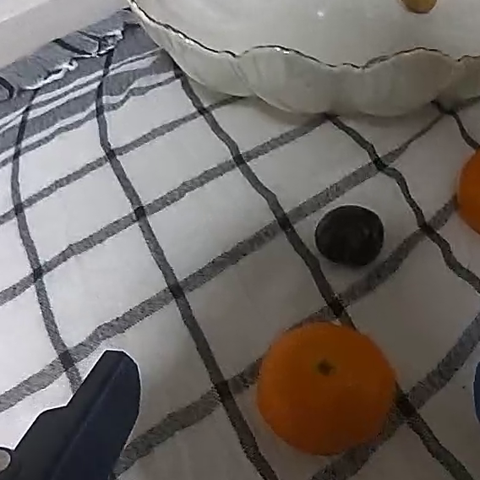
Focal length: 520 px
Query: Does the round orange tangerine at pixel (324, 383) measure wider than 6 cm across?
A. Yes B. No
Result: B.
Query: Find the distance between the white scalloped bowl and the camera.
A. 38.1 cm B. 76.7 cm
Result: A.
